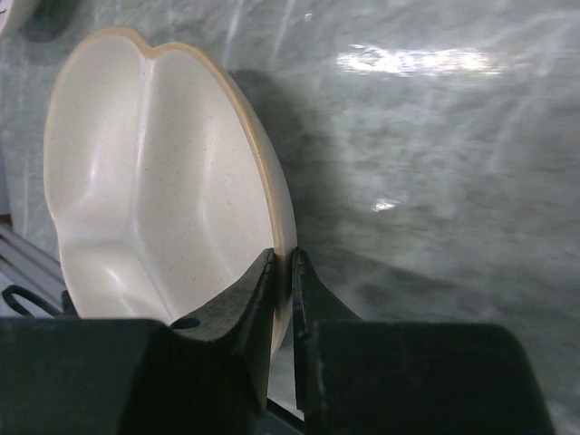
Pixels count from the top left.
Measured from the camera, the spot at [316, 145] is 16.1 cm away.
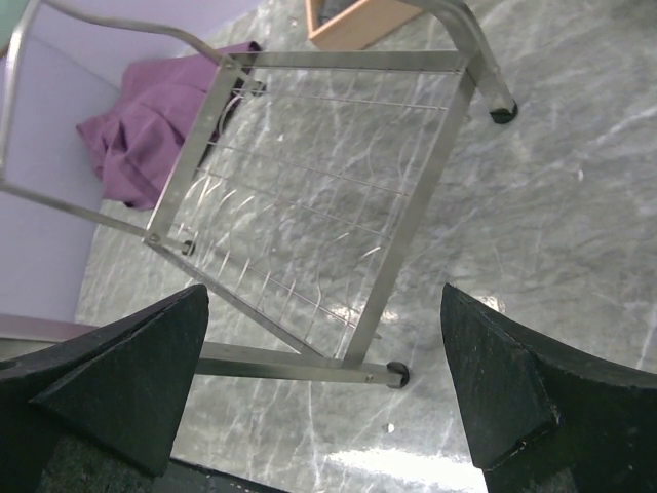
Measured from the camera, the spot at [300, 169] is 50.9 cm away.
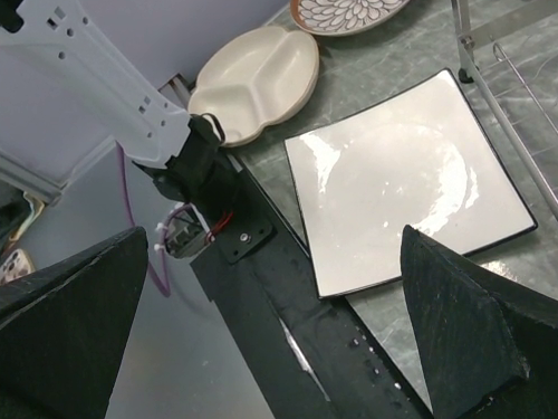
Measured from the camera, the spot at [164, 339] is 53.3 cm away.
